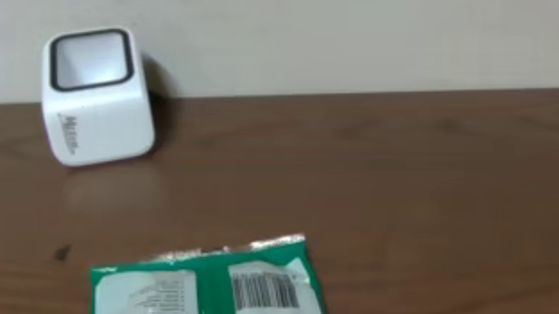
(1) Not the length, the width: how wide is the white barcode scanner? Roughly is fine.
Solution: 9 centimetres.
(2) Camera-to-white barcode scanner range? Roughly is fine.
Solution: 49 centimetres.
